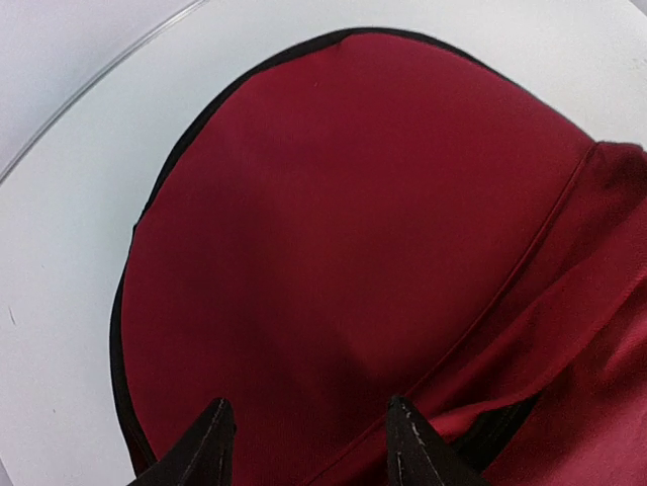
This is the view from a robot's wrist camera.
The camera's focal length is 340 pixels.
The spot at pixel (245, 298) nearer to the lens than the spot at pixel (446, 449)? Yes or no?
no
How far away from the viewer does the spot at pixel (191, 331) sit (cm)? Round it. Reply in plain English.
The distance from the camera to the spot at pixel (191, 331) is 15 centimeters.
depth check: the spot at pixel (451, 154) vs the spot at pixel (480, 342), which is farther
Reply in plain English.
Of the two, the spot at pixel (451, 154) and the spot at pixel (480, 342), the farther is the spot at pixel (451, 154).
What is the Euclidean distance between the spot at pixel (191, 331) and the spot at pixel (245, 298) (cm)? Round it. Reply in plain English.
The spot at pixel (191, 331) and the spot at pixel (245, 298) are 3 centimeters apart.
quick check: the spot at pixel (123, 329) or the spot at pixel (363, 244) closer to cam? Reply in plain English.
In the depth comparison of the spot at pixel (123, 329) and the spot at pixel (363, 244), the closer one is the spot at pixel (363, 244).
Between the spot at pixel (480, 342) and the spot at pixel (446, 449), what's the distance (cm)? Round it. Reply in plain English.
In the real scene, the spot at pixel (480, 342) and the spot at pixel (446, 449) are separated by 6 centimeters, point to point.
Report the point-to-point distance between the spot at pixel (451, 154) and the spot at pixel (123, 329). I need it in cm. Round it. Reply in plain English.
The estimated distance from the spot at pixel (123, 329) to the spot at pixel (451, 154) is 19 centimeters.
